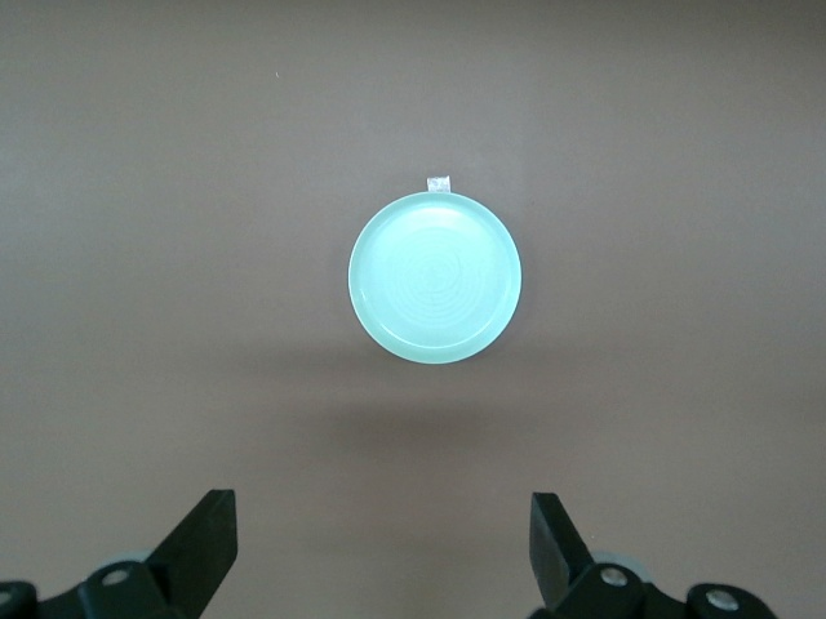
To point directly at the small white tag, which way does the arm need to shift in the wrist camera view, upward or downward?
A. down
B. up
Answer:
B
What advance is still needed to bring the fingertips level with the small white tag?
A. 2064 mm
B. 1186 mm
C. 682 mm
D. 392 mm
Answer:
D
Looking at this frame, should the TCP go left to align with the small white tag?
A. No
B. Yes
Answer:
A
